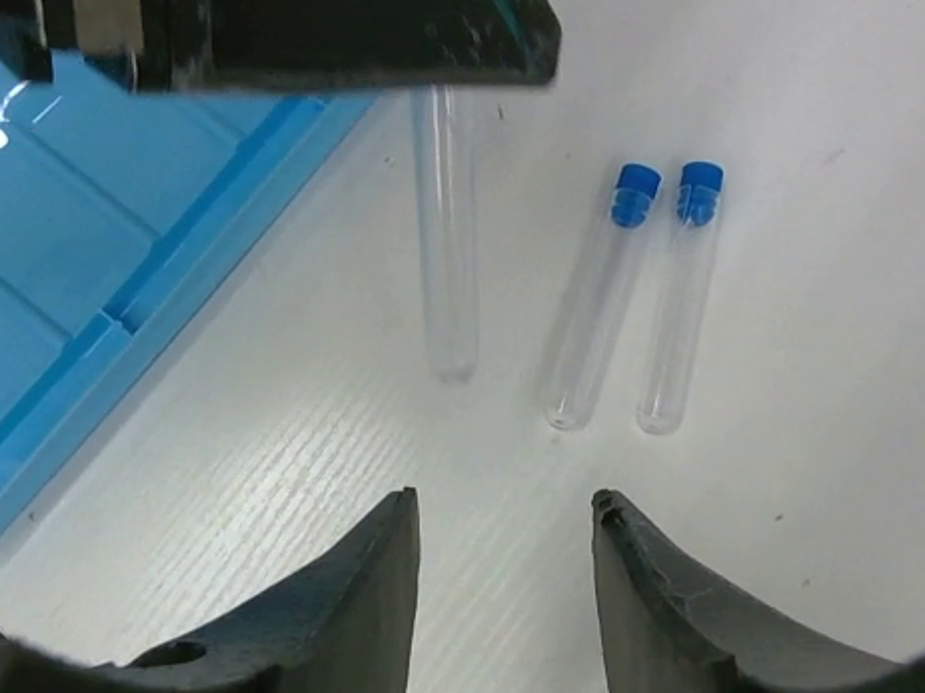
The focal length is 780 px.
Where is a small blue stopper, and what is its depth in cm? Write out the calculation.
Pixel: (638, 180)
Edge pixels: (623, 228), (644, 165)
Size in pixels = √((644 − 623)² + (228 − 165)²) = 66 px
Real size ≈ 2.0 cm
Distance from the camera = focal length × real size ÷ size in pixels = 780 × 2.0 ÷ 66 = 23.6 cm
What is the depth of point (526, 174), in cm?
24.8
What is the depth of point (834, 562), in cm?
23.2
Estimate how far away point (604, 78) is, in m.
0.250
